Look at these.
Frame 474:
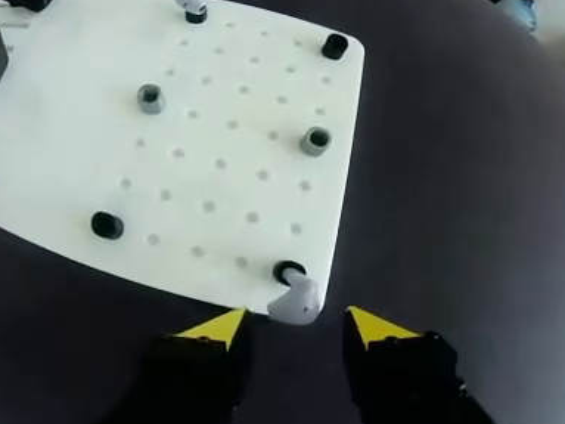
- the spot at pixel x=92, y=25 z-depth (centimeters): 13.6
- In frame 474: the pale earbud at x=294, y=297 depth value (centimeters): 10.2
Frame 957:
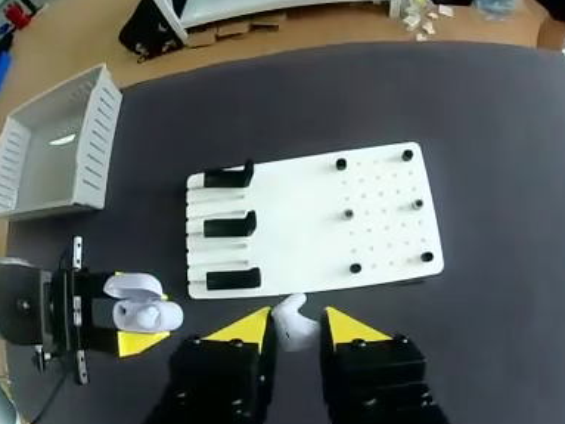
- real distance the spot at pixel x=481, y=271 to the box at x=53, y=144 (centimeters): 75.8
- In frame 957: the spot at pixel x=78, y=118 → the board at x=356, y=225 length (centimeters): 54.7
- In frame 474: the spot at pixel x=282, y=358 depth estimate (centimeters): 13.6
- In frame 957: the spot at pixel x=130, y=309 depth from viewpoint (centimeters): 20.0
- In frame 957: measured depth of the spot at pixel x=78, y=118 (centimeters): 50.0
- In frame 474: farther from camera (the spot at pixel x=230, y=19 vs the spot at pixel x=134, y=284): spot at pixel x=230, y=19
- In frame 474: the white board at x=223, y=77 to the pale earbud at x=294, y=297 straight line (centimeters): 11.1
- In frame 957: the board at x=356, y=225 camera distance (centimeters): 34.1
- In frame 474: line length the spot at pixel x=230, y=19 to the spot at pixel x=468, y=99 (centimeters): 17.0
